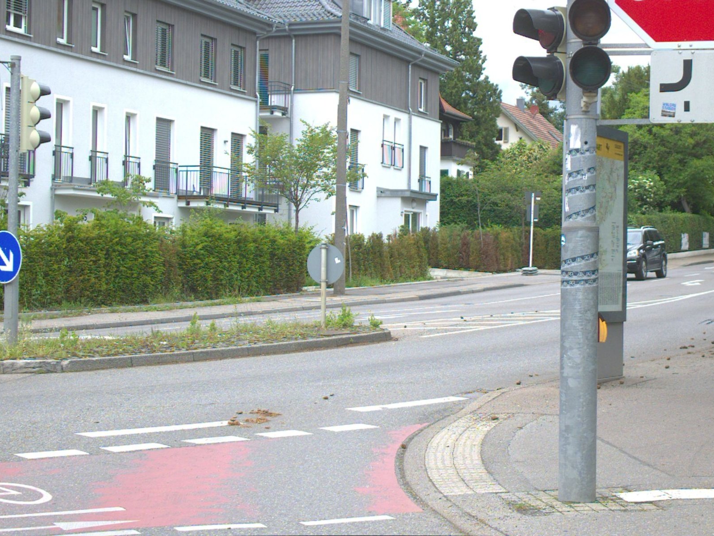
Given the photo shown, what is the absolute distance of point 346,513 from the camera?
8819mm

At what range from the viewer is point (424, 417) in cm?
1338

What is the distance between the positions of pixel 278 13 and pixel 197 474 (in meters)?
51.1

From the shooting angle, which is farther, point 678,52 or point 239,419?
point 239,419

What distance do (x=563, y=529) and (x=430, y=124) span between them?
59.4 m

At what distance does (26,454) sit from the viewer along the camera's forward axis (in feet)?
35.4

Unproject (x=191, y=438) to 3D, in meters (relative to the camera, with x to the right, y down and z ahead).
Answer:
(-1.28, 1.31, 11.79)

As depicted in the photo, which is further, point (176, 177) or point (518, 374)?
point (176, 177)

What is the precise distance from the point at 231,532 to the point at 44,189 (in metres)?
34.5

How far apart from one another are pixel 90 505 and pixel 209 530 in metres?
0.99

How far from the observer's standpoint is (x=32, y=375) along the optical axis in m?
16.6

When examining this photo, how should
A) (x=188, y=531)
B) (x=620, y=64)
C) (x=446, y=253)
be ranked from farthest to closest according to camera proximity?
(x=446, y=253) → (x=620, y=64) → (x=188, y=531)

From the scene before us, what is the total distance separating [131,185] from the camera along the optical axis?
39.6 m

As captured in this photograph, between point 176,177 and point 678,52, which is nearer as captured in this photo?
point 678,52

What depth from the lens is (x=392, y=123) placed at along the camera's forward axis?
6299cm

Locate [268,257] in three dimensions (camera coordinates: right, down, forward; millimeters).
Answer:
(-2233, -269, 38486)

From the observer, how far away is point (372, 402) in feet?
47.3

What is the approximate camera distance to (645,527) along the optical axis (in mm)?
8412

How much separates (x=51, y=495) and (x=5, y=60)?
32303mm

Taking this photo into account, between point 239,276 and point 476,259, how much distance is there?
2105 cm

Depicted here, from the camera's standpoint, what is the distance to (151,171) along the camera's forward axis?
4666 cm

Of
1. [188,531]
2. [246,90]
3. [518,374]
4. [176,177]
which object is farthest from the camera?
[246,90]

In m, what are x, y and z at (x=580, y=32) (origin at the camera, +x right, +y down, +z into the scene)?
(1.30, -1.36, 8.90)
